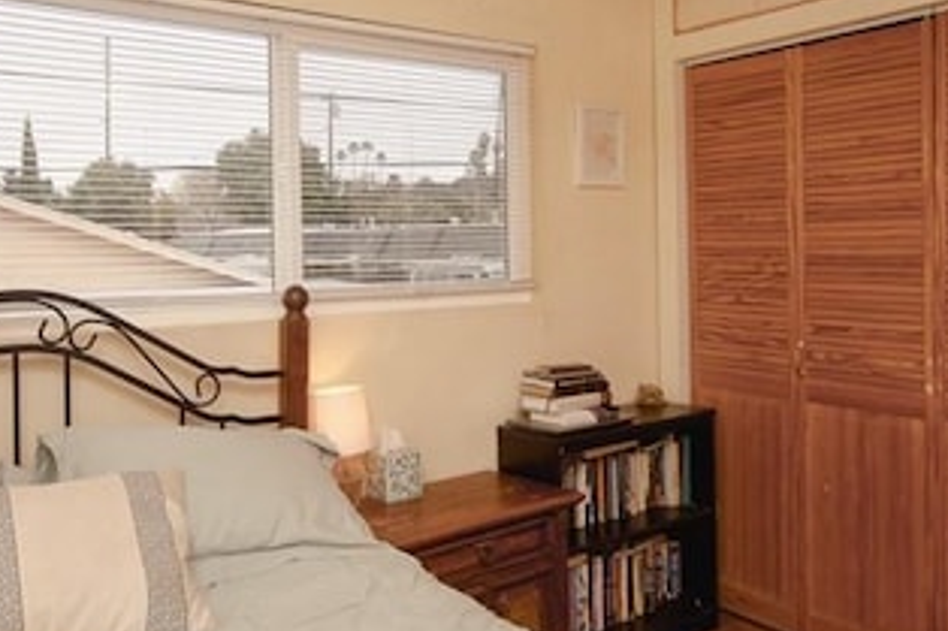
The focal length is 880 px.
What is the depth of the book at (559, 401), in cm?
303.1
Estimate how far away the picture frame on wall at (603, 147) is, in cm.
330.5
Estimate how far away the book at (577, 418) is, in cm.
297.5
